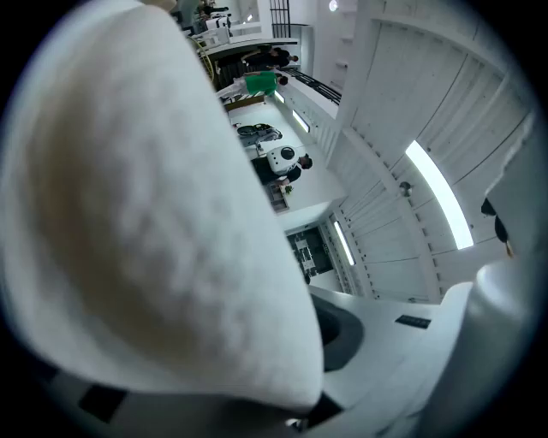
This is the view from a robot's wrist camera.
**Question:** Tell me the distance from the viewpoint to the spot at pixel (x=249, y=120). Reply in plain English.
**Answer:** About 3.62 m from the camera.

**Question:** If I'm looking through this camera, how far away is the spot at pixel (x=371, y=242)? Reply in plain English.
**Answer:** The camera is 2.28 m from the spot at pixel (x=371, y=242).

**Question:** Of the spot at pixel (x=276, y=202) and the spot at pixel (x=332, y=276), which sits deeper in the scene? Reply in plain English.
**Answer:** That would be the spot at pixel (x=332, y=276).

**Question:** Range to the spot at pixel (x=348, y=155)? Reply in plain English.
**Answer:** Around 2.18 m.

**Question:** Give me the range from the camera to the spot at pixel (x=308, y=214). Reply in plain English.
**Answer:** 3.02 m or so.

